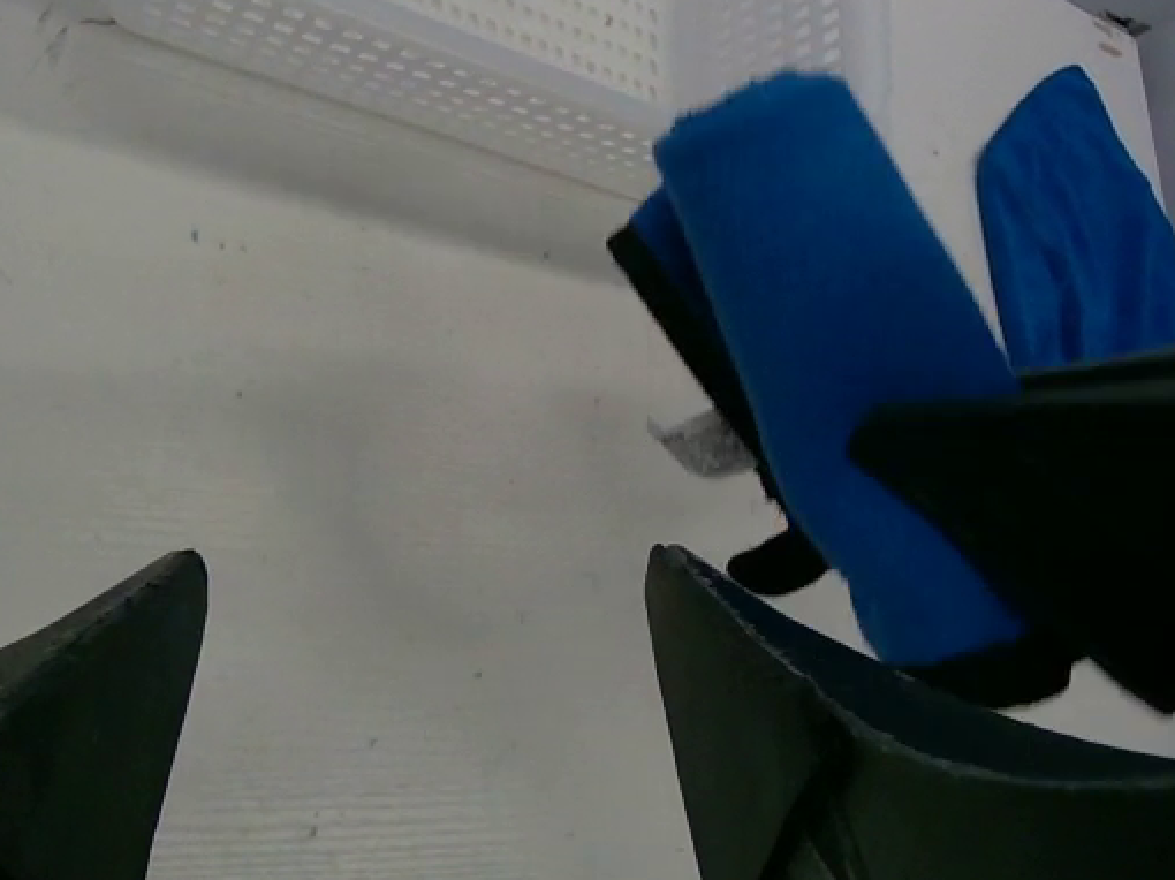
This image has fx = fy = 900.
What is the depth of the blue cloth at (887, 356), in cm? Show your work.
True span ≈ 5.3 cm
Opposite edges: (761, 426), (975, 309)
Span in pixels = √((975 − 761)² + (426 − 309)²) = 244 px
Depth = focal length × true span ÷ span in pixels = 900 × 5.3 ÷ 244 = 19.5 cm
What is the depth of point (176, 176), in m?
0.341
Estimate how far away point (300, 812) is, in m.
0.316
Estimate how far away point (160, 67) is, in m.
0.346
